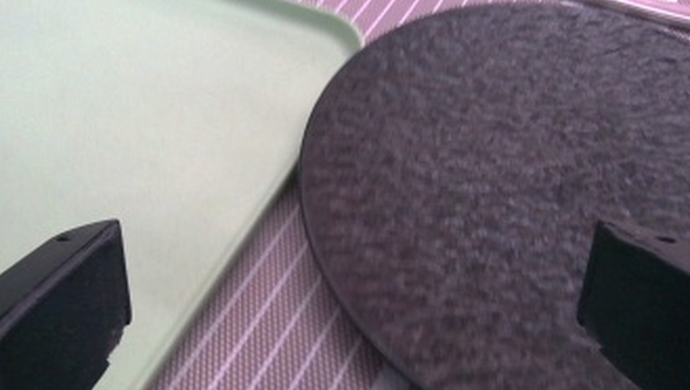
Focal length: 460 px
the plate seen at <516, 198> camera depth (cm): 19.2
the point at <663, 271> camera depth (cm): 7.7
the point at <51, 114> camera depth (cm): 22.8
